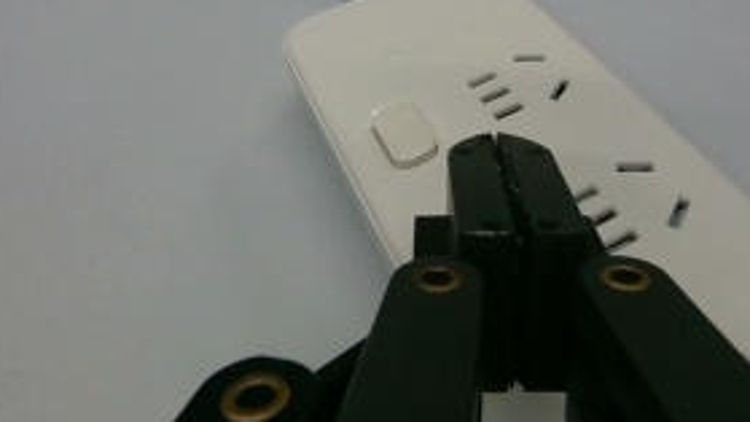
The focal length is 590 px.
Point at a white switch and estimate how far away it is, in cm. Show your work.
Pixel: (404, 135)
Edge pixels: (382, 145), (428, 122)
Size in pixels = sqrt((428 - 382)**2 + (145 - 122)**2) = 51 px
Real size ~ 1.2 cm
Depth = focal length * real size / size in pixels = 590 * 1.2 / 51 = 13.9 cm
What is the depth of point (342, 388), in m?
0.061
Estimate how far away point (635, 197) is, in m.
0.120
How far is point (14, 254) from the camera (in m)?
0.162
